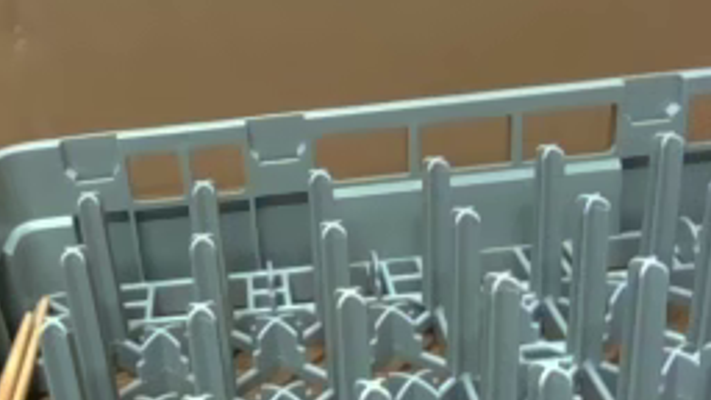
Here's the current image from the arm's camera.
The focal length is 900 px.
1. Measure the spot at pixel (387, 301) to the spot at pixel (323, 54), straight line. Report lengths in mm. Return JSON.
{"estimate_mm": 204}
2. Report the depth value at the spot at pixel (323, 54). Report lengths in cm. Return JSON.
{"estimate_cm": 59.7}
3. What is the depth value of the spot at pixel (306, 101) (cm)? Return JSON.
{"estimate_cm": 61.0}
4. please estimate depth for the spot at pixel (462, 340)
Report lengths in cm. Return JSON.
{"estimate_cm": 40.1}
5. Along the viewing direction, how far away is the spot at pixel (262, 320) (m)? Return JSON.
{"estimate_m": 0.439}
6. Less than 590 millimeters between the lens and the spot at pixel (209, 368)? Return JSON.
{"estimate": true}
